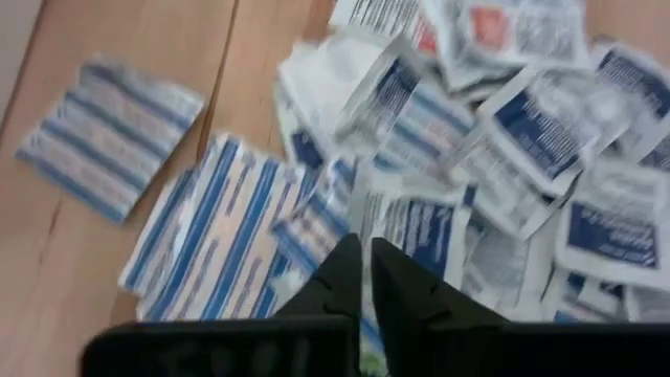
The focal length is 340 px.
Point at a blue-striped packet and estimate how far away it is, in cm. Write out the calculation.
Pixel: (249, 189)
Endpoints: (179, 224), (285, 270)
Size in the image = √((285 - 179)² + (270 - 224)²) = 116 px
Actual size ≈ 4.8 cm
Distance from the camera = focal length × actual size / size in the image = 340 × 4.8 / 116 = 14.1 cm
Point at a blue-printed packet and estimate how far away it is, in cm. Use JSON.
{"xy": [612, 240], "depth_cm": 13.6}
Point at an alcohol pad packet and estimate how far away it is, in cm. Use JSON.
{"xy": [521, 32], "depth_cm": 15.3}
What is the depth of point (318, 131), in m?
0.141
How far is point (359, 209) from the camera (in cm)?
13.7
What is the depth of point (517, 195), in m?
0.140
